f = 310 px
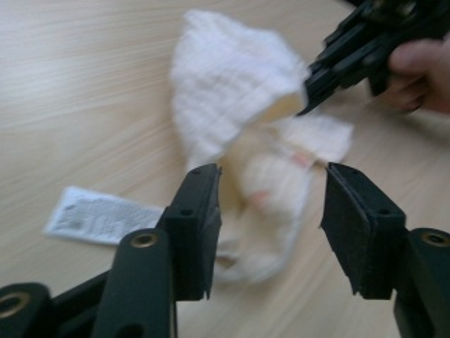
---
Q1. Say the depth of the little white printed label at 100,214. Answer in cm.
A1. 16.5cm

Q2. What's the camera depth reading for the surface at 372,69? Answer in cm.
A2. 23.3cm

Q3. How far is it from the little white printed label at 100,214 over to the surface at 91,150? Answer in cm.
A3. 4.7cm

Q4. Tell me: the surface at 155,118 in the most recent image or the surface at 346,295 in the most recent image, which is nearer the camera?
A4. the surface at 346,295 in the most recent image

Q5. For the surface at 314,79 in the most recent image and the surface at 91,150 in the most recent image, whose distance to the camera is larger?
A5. the surface at 314,79 in the most recent image

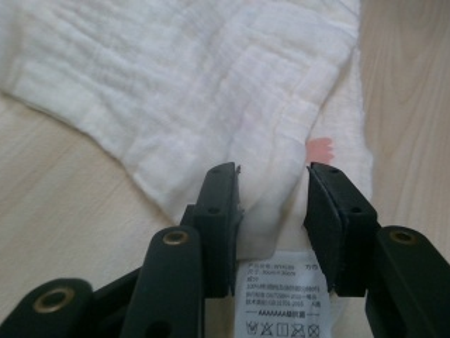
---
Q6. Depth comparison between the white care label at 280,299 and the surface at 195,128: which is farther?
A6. the surface at 195,128

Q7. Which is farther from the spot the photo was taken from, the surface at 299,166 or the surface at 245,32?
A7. the surface at 245,32

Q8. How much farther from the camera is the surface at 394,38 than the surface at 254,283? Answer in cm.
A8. 11.1cm

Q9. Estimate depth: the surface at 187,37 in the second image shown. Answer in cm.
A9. 15.6cm

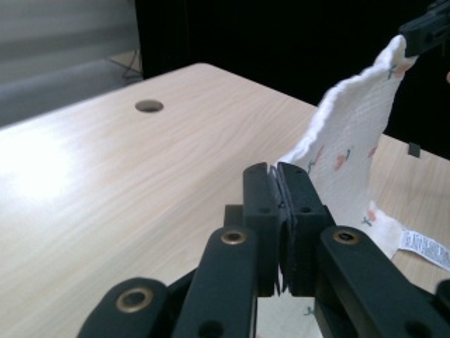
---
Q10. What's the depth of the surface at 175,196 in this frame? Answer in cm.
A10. 38.7cm

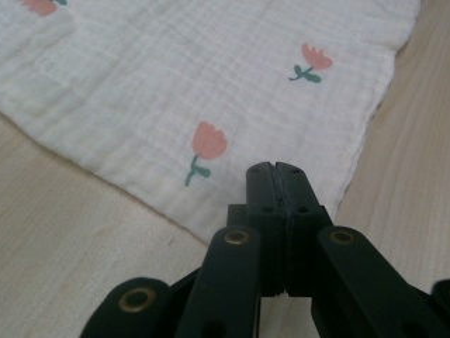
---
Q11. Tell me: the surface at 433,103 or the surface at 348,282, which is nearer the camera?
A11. the surface at 348,282

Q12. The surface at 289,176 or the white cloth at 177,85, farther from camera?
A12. the white cloth at 177,85

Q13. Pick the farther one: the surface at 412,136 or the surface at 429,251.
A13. the surface at 412,136

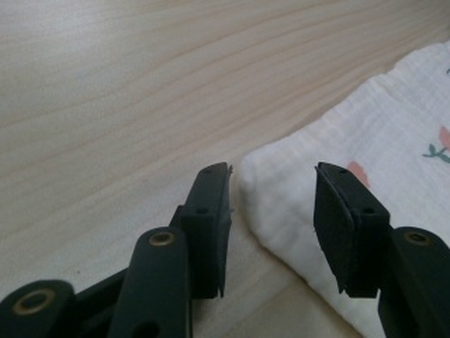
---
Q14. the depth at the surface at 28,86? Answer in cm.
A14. 12.1cm

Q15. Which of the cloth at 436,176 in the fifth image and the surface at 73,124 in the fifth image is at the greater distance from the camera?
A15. the cloth at 436,176 in the fifth image

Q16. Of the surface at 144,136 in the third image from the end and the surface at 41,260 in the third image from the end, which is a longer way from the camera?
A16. the surface at 144,136 in the third image from the end

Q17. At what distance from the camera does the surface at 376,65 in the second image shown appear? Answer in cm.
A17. 17.5cm

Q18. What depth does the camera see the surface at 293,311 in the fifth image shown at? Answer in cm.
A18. 10.3cm

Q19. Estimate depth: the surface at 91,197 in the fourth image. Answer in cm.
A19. 10.9cm

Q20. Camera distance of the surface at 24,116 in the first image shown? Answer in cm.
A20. 19.4cm

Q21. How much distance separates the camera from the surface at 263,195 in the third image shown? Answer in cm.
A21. 9.0cm

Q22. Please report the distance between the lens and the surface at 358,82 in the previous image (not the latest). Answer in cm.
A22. 15.0cm

